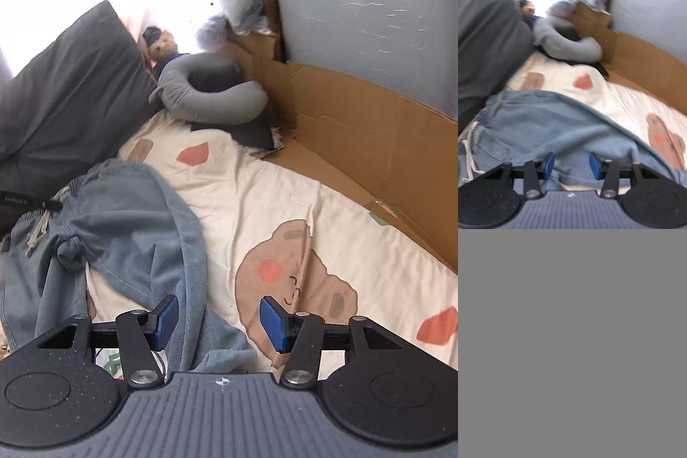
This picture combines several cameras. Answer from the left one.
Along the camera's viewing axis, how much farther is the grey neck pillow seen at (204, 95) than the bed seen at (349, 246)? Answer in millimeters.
It's 212 millimetres farther away.
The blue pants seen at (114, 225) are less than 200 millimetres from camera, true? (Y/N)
N.
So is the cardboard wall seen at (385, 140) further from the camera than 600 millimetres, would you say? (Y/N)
N.
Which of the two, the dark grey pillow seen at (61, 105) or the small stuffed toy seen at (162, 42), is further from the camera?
the small stuffed toy
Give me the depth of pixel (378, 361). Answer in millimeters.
Pixel (378, 361) sits about 58 millimetres away.
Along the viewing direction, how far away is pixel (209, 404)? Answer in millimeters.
About 48 millimetres from the camera.
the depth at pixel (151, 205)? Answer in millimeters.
About 510 millimetres.
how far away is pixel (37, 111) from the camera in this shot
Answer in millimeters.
It's about 533 millimetres away.
